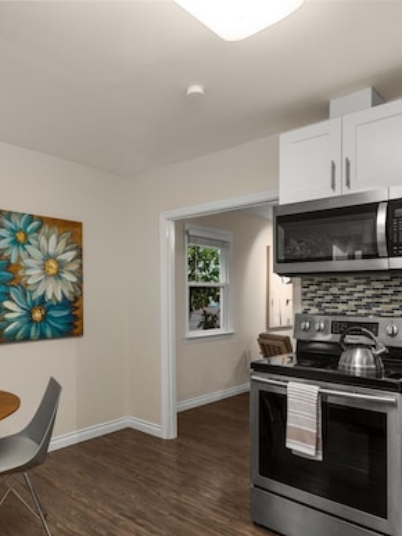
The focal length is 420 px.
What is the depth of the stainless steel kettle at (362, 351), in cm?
204.5
